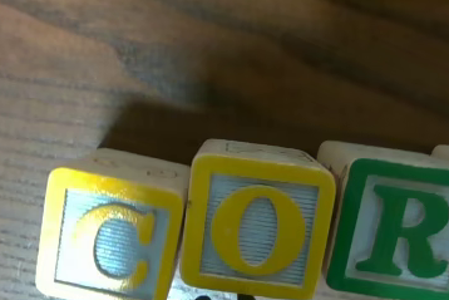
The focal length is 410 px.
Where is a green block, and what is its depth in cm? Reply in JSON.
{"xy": [413, 215], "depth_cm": 8.3}
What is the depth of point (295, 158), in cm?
9.1
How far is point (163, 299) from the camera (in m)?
0.090
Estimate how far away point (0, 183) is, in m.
0.118
